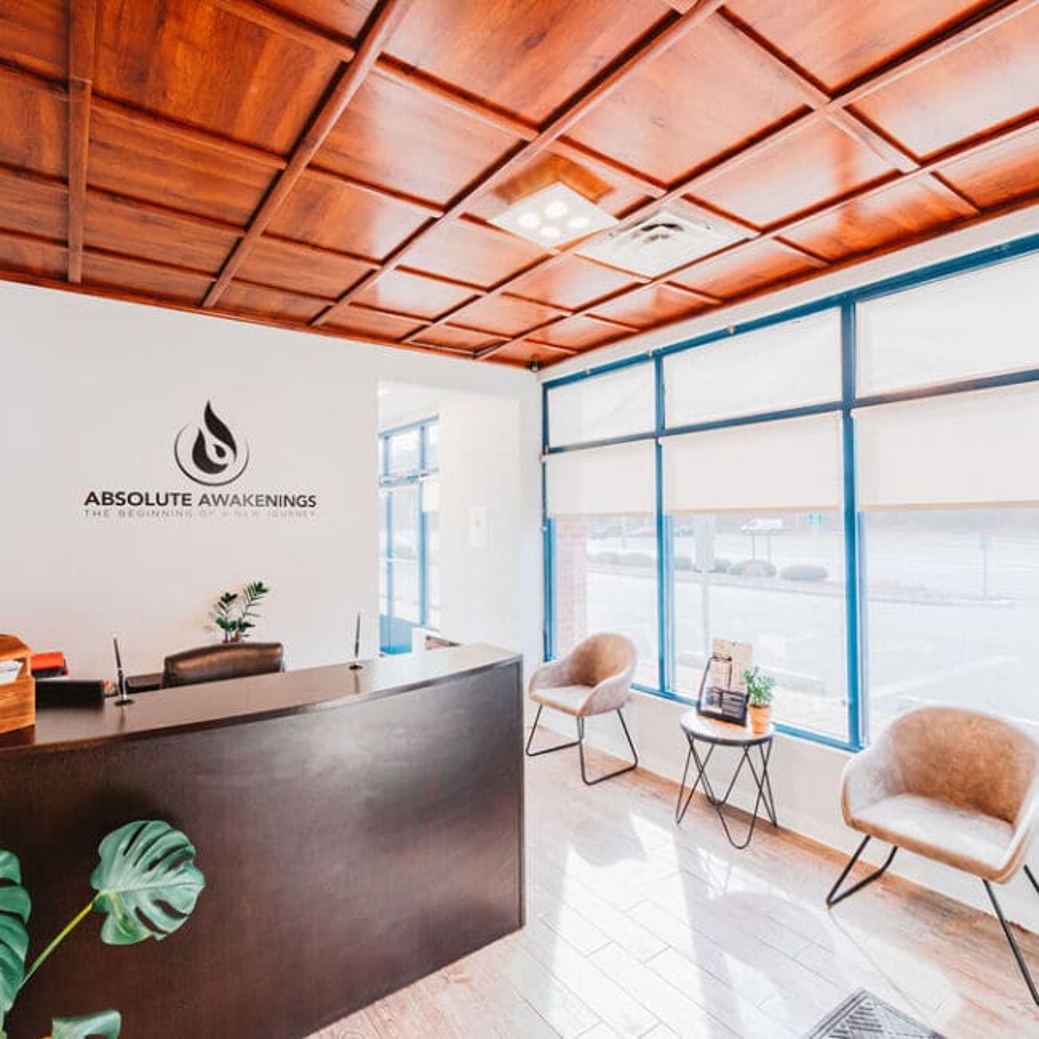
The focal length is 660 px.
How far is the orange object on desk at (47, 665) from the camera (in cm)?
322.3
